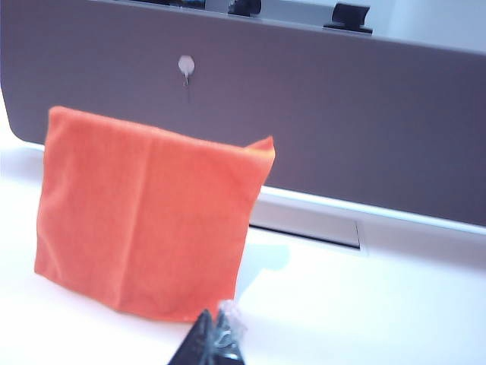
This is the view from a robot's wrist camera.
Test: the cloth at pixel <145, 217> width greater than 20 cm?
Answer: Yep
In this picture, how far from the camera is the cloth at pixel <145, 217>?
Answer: 43.1 cm
